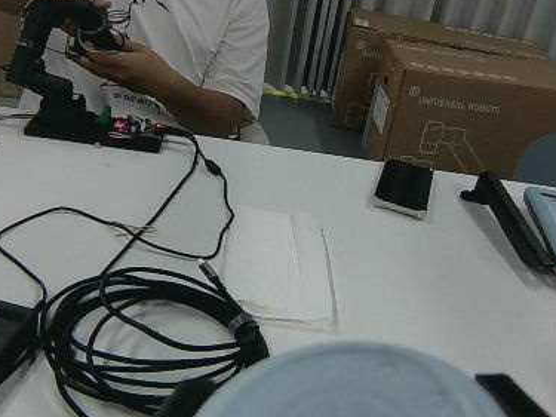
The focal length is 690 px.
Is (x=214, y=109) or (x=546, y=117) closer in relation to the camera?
(x=214, y=109)

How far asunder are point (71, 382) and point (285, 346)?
208mm

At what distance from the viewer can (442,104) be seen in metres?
2.601

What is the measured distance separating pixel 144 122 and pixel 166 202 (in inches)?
8.17

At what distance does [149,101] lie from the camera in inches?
52.10

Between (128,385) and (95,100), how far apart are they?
83.4 cm

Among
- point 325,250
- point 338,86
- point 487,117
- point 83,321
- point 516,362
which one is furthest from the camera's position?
point 338,86

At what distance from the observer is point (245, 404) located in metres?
0.127

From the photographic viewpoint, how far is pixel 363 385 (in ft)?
0.419

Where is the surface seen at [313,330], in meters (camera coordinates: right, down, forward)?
(0.037, 0.127, 0.735)

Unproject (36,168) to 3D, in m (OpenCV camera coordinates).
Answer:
(-0.325, -0.054, 0.933)

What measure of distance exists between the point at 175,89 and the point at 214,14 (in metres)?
0.225

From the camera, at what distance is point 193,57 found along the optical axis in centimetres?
138.8

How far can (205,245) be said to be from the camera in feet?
2.760

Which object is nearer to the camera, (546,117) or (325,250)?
(325,250)

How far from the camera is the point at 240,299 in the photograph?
757 millimetres

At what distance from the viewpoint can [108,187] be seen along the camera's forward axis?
0.921m

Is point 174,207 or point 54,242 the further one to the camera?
point 174,207

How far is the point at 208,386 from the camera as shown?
150mm

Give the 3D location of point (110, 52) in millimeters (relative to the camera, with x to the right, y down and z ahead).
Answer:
(-282, -262, 1150)

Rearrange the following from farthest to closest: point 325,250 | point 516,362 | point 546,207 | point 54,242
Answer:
point 546,207
point 325,250
point 54,242
point 516,362

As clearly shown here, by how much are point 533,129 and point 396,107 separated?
0.562 m

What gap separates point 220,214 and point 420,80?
181.9 centimetres
